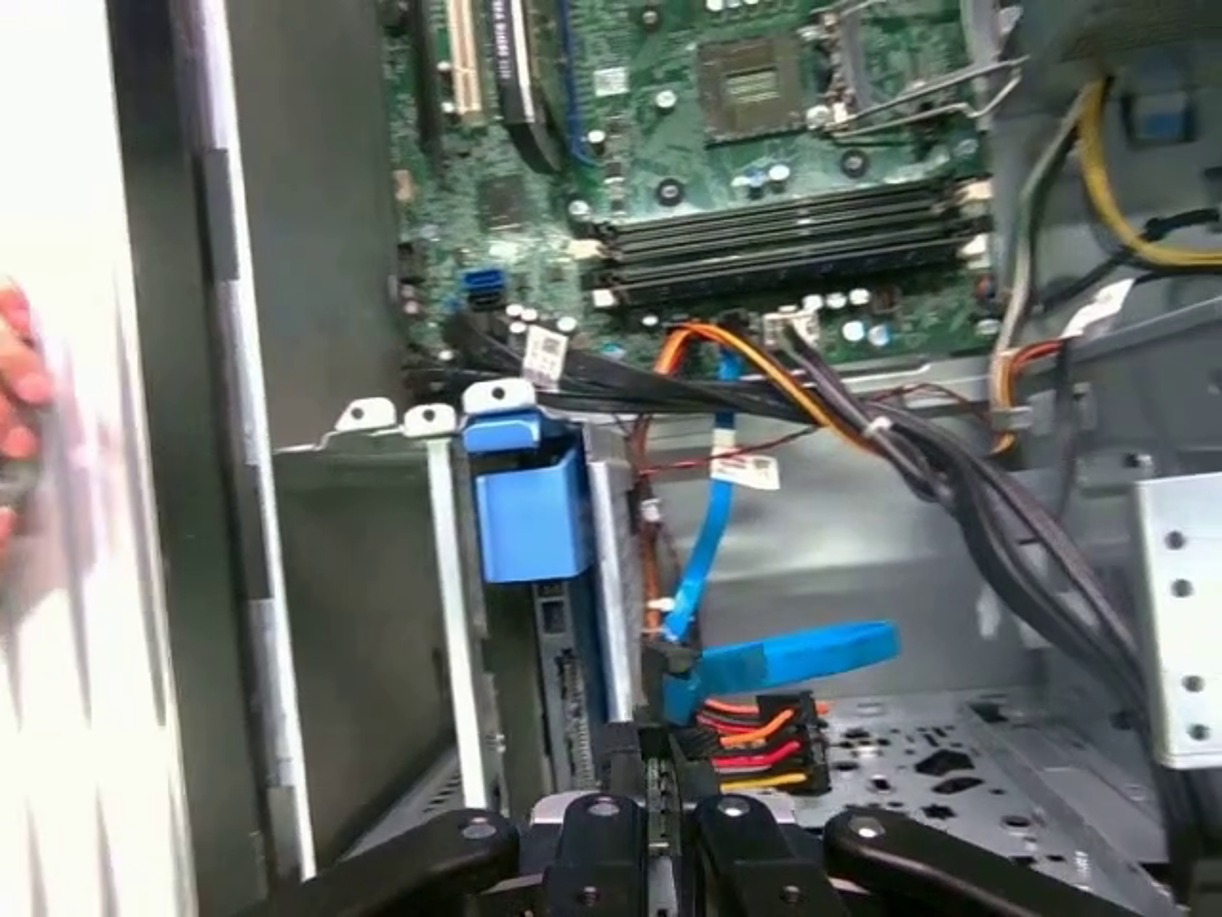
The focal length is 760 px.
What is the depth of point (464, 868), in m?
0.098
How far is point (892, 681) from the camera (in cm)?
32.1
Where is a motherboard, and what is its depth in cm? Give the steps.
Position in the image: (621, 170)
Opposite edges: (396, 182), (986, 182)
Size in the image = 986 - 396 = 590 px
Actual size ≈ 24.3 cm
Distance = focal length × actual size / size in the image = 760 × 24.3 / 590 = 31.3 cm
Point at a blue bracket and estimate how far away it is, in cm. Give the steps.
Position in the image: (757, 667)
Opposite edges: (663, 697), (892, 624)
Size in the image = √((892 - 663)² + (697 - 624)²) = 240 px
Actual size ≈ 6.0 cm
Distance = focal length × actual size / size in the image = 760 × 6.0 / 240 = 19.0 cm
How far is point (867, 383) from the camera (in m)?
0.313
